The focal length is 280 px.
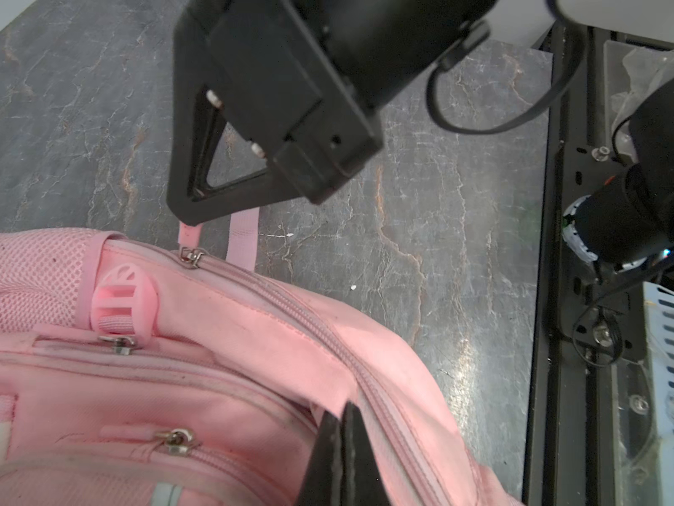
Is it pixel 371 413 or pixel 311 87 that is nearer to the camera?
pixel 311 87

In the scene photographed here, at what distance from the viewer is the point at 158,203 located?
0.939 ft

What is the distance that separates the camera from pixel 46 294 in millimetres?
153

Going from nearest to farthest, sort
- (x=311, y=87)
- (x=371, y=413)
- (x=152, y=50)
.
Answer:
1. (x=311, y=87)
2. (x=371, y=413)
3. (x=152, y=50)

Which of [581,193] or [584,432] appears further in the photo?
[581,193]

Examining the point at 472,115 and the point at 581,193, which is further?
the point at 472,115

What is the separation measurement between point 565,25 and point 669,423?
1.423 ft

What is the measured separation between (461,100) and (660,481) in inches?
14.18

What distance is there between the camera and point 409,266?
0.846 feet

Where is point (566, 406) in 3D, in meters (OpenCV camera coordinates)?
(0.180, 0.112, 0.214)

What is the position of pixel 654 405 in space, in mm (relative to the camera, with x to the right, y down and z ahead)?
(248, 111, 211)

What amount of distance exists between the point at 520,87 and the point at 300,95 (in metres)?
0.384

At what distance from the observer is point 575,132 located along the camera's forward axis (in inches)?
12.17

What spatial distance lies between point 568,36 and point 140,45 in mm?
556

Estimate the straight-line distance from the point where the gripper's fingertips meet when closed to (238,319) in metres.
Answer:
0.061

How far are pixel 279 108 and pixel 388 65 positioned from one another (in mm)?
38

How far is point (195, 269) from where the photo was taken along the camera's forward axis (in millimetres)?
142

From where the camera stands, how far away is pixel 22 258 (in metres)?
0.157

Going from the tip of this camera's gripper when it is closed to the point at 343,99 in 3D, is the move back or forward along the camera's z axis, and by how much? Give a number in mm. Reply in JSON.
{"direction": "back", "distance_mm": 23}

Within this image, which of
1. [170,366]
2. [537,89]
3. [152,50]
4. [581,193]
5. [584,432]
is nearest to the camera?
[170,366]

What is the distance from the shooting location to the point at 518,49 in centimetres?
36.5

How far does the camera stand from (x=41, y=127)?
0.325m

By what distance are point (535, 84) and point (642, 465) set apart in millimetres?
366

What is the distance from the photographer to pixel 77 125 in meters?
0.326

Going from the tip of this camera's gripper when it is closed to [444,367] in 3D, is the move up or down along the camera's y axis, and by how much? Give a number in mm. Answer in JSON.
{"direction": "down", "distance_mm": 35}

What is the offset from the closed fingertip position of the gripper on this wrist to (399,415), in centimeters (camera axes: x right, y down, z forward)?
(2.1, 0.3, 0.7)

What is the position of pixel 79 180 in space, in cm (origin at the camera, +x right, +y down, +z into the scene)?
(-26.6, -7.0, 29.8)
